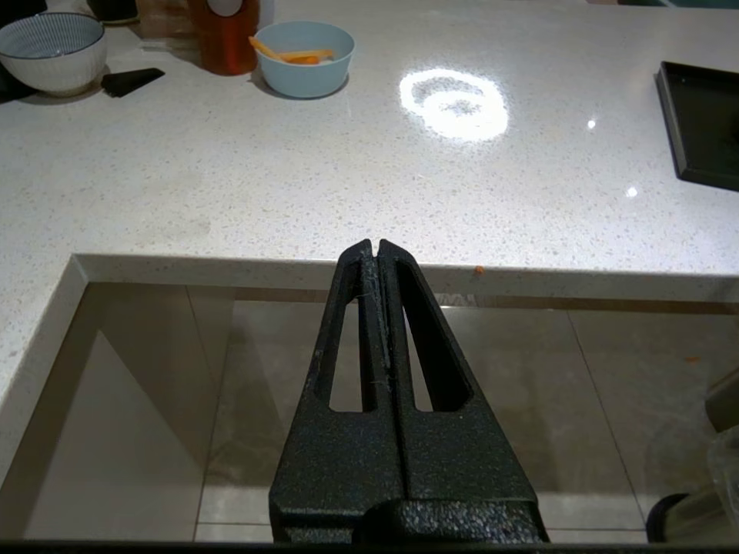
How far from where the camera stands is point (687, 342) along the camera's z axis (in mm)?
1534

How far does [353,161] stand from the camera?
0.51 m

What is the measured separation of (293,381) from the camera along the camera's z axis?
1332 millimetres

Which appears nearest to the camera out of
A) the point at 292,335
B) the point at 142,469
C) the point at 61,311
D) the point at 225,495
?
the point at 61,311

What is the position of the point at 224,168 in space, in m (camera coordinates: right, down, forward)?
(-0.143, -0.107, 0.485)

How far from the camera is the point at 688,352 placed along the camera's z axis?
150.8 cm

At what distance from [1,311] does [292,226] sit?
233 millimetres

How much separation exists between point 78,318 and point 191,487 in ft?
2.05

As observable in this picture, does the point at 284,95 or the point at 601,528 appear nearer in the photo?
the point at 284,95

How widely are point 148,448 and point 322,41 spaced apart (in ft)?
1.91

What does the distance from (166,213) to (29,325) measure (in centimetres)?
14.4

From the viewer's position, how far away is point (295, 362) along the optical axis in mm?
1366

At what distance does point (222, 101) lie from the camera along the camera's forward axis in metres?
0.57

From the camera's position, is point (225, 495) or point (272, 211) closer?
point (272, 211)

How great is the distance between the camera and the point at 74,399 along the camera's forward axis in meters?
0.44

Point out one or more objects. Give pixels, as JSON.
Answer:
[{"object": "tiled floor", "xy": [493, 401]}]

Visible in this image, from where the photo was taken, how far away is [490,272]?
0.43 m

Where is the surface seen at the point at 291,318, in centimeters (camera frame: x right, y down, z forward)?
(-23.2, 12.2, 145.9)
